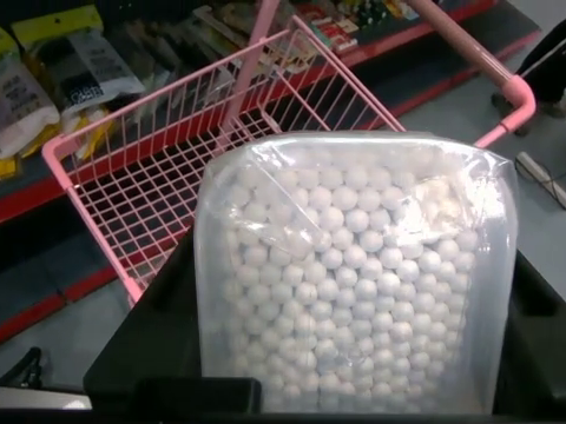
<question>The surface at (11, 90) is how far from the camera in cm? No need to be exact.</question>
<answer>75 cm</answer>
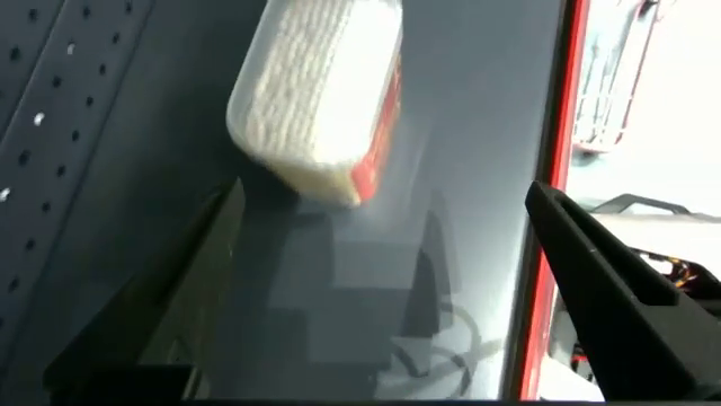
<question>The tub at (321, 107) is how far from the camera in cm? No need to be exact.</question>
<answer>15 cm</answer>
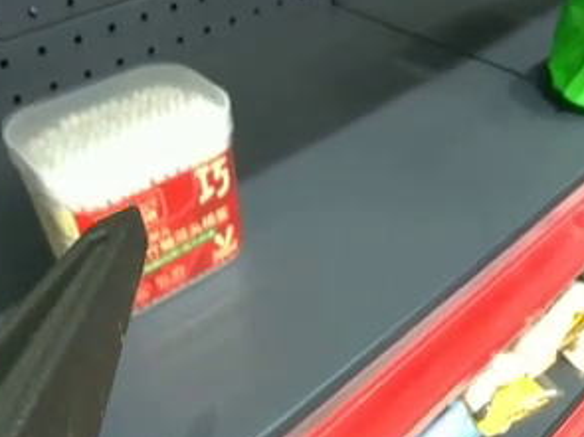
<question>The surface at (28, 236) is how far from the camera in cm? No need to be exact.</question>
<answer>37 cm</answer>
